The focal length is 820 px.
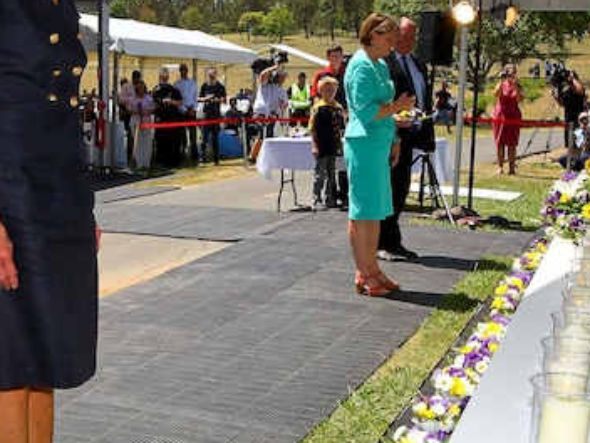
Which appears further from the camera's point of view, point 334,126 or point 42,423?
point 334,126

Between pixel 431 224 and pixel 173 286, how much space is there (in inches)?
144

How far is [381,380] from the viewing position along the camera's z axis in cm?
415

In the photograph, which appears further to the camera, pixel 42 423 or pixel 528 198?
pixel 528 198

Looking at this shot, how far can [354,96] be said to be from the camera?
17.6ft

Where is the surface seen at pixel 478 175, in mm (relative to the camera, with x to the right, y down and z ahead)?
(3077, -781, 14068)

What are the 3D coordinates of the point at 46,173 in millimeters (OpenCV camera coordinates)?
(-644, -123, 2091)

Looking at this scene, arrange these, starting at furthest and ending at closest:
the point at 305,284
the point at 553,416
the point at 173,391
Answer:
the point at 305,284, the point at 173,391, the point at 553,416

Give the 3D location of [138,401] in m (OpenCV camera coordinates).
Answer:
(-0.72, 0.82, 3.74)

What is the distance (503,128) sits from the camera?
1431cm

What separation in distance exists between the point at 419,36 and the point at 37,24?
677cm

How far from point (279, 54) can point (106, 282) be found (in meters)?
11.4

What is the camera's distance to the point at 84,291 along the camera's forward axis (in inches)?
87.2

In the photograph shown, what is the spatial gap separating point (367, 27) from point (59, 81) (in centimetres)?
349

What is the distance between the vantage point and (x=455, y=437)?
183 centimetres

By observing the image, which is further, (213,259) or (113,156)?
(113,156)

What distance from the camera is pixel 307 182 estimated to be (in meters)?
13.1

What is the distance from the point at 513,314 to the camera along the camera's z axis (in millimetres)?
2901

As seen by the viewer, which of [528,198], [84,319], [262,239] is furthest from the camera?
[528,198]

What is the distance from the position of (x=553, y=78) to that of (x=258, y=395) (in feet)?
43.9

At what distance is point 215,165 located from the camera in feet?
52.7

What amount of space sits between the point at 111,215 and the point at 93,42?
6223mm

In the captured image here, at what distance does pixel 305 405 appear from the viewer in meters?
3.78
